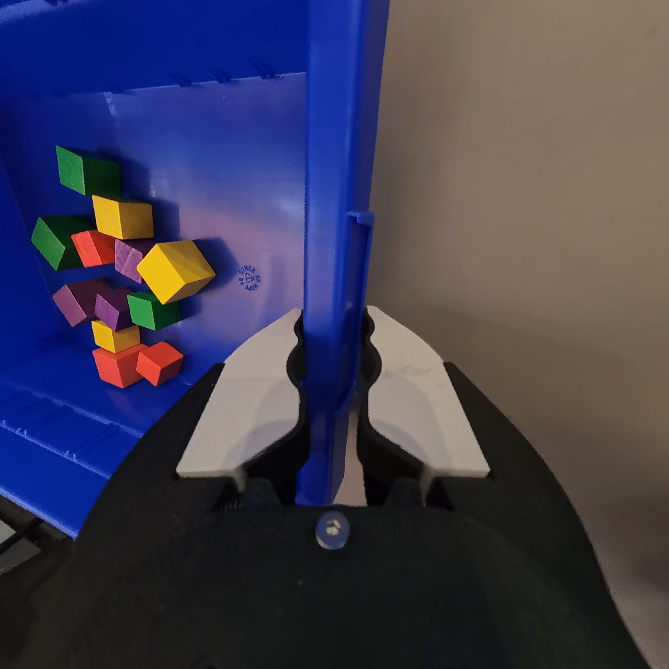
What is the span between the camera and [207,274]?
162 millimetres

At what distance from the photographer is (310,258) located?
9.5 cm

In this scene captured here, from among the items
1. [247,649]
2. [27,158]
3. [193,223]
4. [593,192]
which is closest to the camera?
[247,649]

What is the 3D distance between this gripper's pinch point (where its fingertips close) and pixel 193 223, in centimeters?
9.8

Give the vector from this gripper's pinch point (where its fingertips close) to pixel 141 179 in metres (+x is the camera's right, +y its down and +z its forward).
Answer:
(-0.111, -0.078, 0.019)

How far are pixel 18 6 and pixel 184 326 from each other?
145 mm

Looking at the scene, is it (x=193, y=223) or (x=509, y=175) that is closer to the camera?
(x=509, y=175)

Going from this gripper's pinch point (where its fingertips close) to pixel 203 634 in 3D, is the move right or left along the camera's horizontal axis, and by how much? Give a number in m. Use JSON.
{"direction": "left", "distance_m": 0.018}

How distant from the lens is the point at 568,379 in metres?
0.128

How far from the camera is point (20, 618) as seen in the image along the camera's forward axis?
0.670 meters

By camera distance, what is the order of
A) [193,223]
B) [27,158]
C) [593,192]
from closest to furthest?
[593,192] < [193,223] < [27,158]

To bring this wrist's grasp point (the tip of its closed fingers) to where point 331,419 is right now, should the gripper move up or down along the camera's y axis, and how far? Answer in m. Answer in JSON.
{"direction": "down", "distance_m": 0.046}

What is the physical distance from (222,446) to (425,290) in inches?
4.32

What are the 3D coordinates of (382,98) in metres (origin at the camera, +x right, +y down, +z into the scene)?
(0.019, -0.096, 0.114)

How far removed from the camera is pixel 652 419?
0.121 meters

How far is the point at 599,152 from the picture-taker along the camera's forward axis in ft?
0.322

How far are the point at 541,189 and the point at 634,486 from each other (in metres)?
0.146

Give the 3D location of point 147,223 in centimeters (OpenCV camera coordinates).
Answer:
(-11.1, -6.6, 16.6)

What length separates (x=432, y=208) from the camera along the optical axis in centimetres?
12.2

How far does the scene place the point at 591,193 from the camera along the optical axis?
103 millimetres

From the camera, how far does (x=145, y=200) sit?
165 millimetres

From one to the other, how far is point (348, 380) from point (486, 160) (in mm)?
105

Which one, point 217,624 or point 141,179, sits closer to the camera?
point 217,624

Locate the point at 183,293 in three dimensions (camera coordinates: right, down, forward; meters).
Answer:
(-0.088, -0.024, 0.163)

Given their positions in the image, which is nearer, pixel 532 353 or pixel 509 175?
pixel 509 175

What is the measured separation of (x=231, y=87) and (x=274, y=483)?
6.41 inches

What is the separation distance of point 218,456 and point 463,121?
14.1cm
